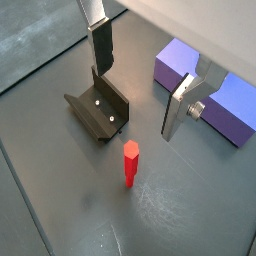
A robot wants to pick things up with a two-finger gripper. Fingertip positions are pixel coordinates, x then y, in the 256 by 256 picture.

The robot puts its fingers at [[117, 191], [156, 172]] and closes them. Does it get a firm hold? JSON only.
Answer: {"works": false, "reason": "slips"}

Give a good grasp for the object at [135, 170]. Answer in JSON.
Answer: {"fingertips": [[117, 161], [144, 163]]}

